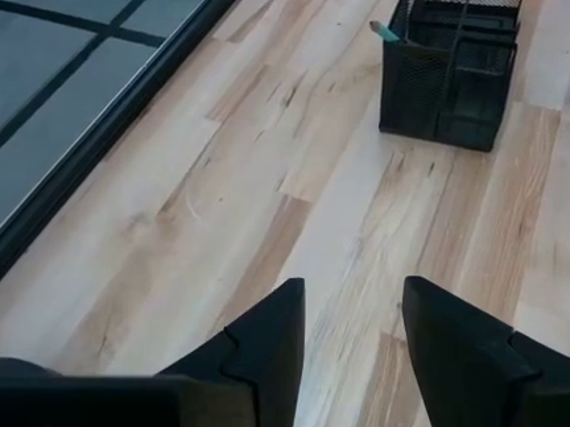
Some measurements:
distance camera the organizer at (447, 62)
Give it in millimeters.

320 millimeters

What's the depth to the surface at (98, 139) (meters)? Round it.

0.44 meters

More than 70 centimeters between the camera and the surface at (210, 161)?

No

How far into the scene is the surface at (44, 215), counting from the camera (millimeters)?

411 millimeters

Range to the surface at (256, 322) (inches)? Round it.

3 inches

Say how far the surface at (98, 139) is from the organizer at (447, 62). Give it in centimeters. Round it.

34 centimeters

